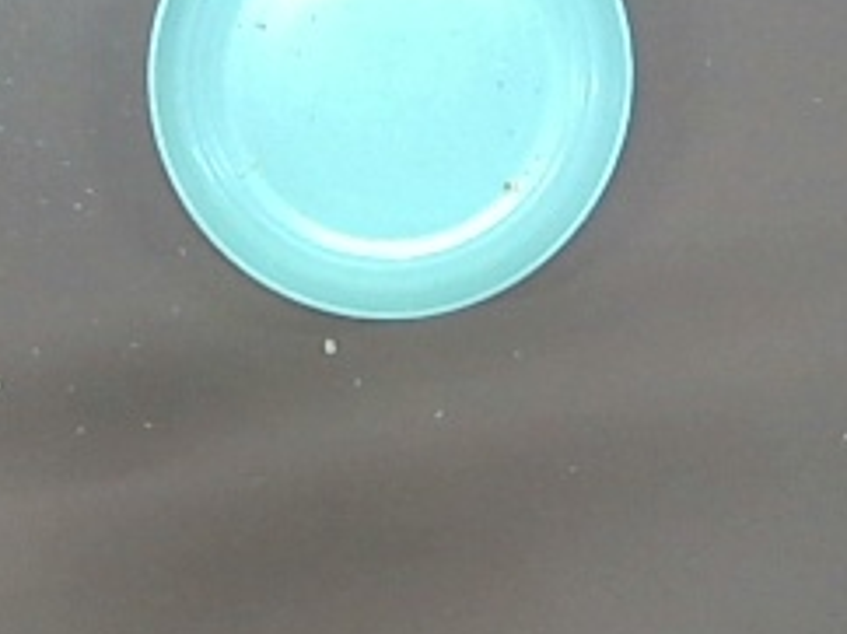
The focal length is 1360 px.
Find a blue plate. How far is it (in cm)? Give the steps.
Location: (386, 36)
Edges: (152, 75), (631, 75)
Apparent span = 631 - 152 = 479 px
True span ≈ 19.8 cm
Distance from the camera = focal length * true span / apparent span = 1360 * 19.8 / 479 = 56.2 cm
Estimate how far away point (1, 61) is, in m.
0.577
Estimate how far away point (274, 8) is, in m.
0.568
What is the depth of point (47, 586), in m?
0.625
